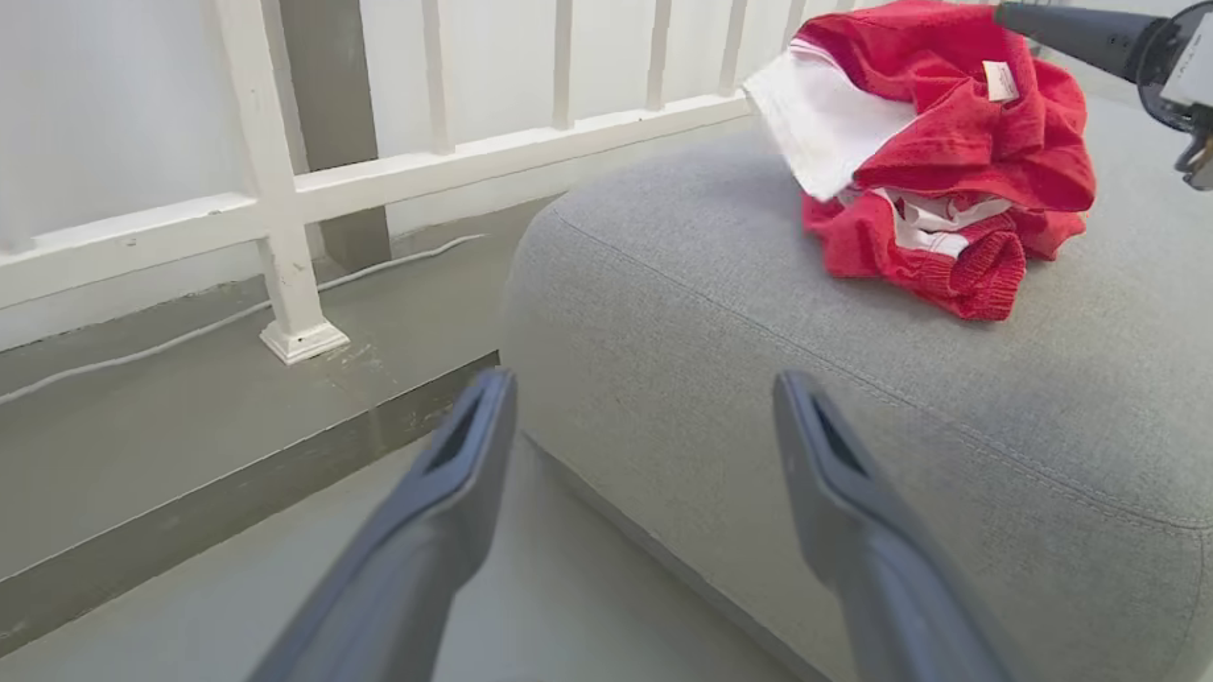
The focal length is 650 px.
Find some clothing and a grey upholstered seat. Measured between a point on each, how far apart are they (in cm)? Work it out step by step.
Clothing: pixel (923, 123), depth ≈ 38.4 cm
Grey upholstered seat: pixel (1059, 424), depth ≈ 34.1 cm
Gap in the image plane ≈ 18.4 cm
Depth gap = 38.4 - 34.1 = 4.3 cm
Distance = sqrt(gap in the image plane^2 + depth gap^2) = sqrt(18.4^2 + 4.3^2) = 18.9 cm
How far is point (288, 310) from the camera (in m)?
0.69
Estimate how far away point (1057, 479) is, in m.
0.33
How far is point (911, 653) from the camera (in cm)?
6.1
